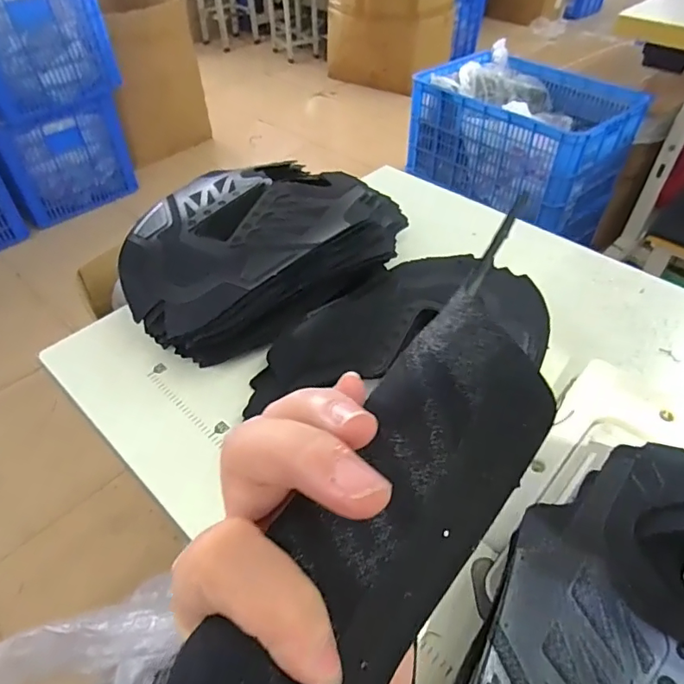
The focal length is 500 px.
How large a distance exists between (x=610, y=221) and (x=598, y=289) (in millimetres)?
1331

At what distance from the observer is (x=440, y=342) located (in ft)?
0.527

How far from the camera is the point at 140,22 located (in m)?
2.183

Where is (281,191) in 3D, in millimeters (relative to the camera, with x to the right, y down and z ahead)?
(-65, -160, 531)

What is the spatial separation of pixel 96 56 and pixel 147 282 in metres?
1.892

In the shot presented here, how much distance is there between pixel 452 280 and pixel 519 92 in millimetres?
1400

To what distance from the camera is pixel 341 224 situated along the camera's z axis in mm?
505

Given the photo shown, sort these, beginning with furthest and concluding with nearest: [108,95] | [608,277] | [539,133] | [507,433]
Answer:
[108,95], [539,133], [608,277], [507,433]

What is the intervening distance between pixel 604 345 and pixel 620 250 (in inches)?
54.20

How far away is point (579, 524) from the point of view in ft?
1.015

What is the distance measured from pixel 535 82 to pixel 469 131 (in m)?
0.336

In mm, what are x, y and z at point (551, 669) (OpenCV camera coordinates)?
(111, 173, 263)

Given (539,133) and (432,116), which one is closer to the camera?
(539,133)

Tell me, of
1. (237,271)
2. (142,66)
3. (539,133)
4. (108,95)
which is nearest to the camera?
(237,271)

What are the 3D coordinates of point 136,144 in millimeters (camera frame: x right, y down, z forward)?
(-999, -957, 2421)

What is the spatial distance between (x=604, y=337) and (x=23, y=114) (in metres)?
2.098

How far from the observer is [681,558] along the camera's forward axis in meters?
0.281

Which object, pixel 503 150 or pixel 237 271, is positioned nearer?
pixel 237 271

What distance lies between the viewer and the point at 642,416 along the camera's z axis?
409 millimetres

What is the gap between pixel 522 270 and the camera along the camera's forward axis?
574mm

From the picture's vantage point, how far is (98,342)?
52.7 centimetres

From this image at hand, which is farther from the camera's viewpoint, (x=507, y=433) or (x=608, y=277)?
(x=608, y=277)

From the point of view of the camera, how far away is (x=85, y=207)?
6.988 feet
